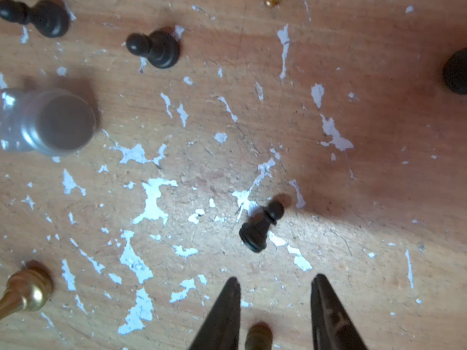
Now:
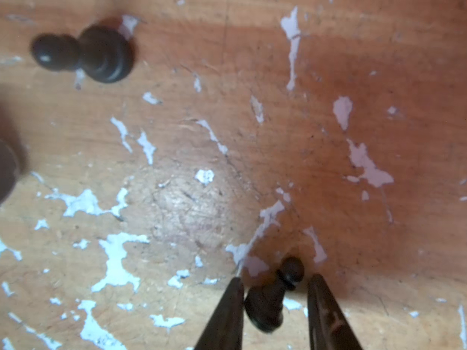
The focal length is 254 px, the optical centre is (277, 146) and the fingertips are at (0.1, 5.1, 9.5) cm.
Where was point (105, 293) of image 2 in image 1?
[142, 225]
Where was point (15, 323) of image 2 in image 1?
[73, 247]
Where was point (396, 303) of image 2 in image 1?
[357, 245]
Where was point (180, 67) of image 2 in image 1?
[209, 60]
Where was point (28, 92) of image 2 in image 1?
[107, 73]
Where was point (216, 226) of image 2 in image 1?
[226, 176]
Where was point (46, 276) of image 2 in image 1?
[101, 209]
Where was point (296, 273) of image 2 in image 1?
[278, 212]
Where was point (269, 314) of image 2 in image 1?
[260, 239]
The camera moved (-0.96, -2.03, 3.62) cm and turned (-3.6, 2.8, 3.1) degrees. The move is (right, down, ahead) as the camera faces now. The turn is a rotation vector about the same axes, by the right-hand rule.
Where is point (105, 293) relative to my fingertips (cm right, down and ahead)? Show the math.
In image 1: (142, 225)
Lens distortion: small
Without the rotation = (142, 225) rotated by (3.6, -2.8, -3.1) degrees = (132, 217)
Shift in y = 217 − 293 = -76 px
Pixels from centre = 217 − 146 = 71 px
Depth = (focal length × move down − pixels from centre × move ahead) ÷ shift = (254 × (-2.03) − 71 × 3.62) ÷ (-76) = (-515.62 − 257.02) ÷ (-76) = -772.64 ÷ (-76) = 10.2 cm
Right of the camera ≈ -6.9 cm
Down from the camera ≈ 5.5 cm
Offset = (right, down, depth) − fingertips = (-6.9, 5.5, 10.2) − (0.1, 5.1, 9.5) = (-7.0, 0.4, 0.7) cm
Is that point where the fingertips would close? no
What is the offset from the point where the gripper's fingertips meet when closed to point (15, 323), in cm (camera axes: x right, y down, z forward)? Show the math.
In image 1: (73, 247)
Lens distortion: small
Without the rotation = (73, 247) rotated by (3.6, -2.8, -3.1) degrees = (63, 244)
Shift in y = 244 − 323 = -79 px
Pixels from centre = 244 − 146 = 98 px
Depth = (focal length × move down − pixels from centre × move ahead) ÷ shift = (254 × (-2.03) − 98 × 3.62) ÷ (-79) = (-515.62 − 354.76) ÷ (-79) = -870.38 ÷ (-79) = 11.0 cm
Right of the camera ≈ -11.4 cm
Down from the camera ≈ 7.2 cm
Offset = (right, down, depth) − fingertips = (-11.4, 7.2, 11.0) − (0.1, 5.1, 9.5) = (-11.5, 2.1, 1.5) cm
Is that point where the fingertips would close? no
